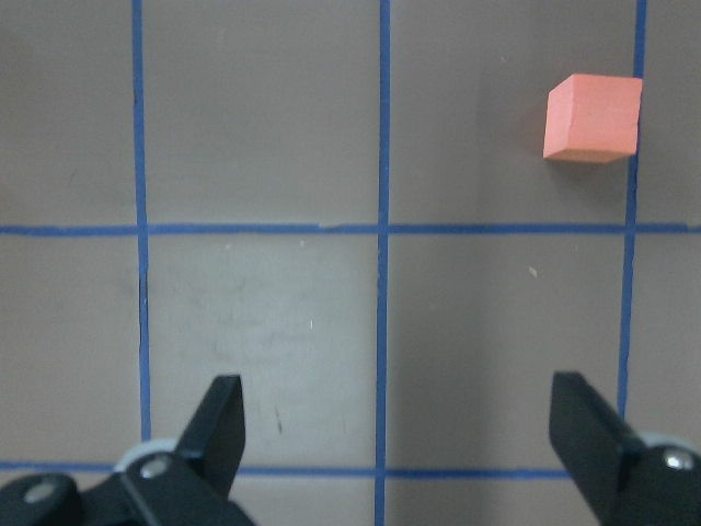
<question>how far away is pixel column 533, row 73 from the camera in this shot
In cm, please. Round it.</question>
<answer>Depth: 48 centimeters.</answer>
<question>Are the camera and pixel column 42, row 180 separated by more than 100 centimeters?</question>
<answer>no</answer>
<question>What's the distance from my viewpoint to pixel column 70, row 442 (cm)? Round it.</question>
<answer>Pixel column 70, row 442 sits about 49 centimeters away.</answer>
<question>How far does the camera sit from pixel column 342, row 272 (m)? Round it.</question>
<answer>Depth: 0.48 meters.</answer>
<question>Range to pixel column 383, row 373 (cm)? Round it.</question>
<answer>About 49 centimeters from the camera.</answer>
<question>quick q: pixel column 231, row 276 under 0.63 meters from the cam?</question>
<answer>yes</answer>
